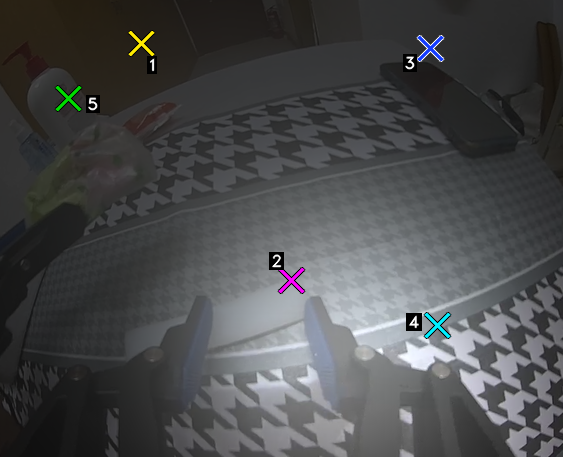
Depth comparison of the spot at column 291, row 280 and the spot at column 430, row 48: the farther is the spot at column 430, row 48.
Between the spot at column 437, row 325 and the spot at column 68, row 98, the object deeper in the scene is the spot at column 68, row 98.
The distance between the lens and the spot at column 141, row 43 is 1.44 meters.
